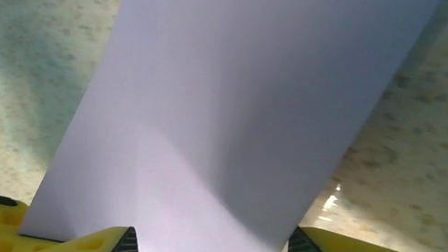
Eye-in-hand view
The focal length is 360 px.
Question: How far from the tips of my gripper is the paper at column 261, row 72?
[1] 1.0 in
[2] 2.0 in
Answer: 2

